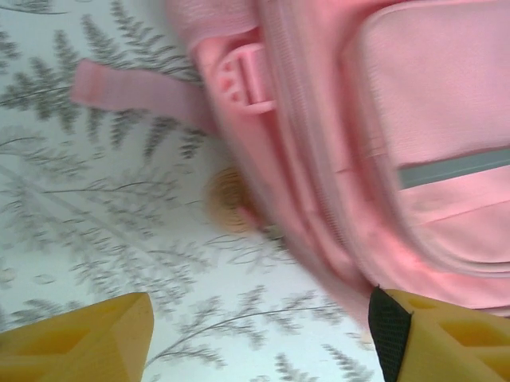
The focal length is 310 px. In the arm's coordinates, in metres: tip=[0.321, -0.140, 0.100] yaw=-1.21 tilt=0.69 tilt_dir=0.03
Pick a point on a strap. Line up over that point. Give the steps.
Strap: pixel (127, 87)
Going straight down, the gripper lands at: (223, 280)
Offset right in the image ≈ -0.057 m
Offset up in the image ≈ 0.110 m
Image right, in the arm's axes = (cos(yaw), sin(yaw)) = (cos(-1.21), sin(-1.21)) = (0.353, -0.936)
Image up, in the arm's axes = (-sin(yaw), cos(yaw)) = (0.936, 0.353)
Move = offset right × image right + offset up × image up = -0.057 × (0.353, -0.936) + 0.110 × (0.936, 0.353) = (0.083, 0.092) m
New position = tip + move = (0.321, -0.140) + (0.083, 0.092) = (0.404, -0.048) m
Length of the move = √(0.083² + 0.092²) = 0.124 m
Lined up before the move (within 0.02 m)? 0.124 ≥ 0.02, so no
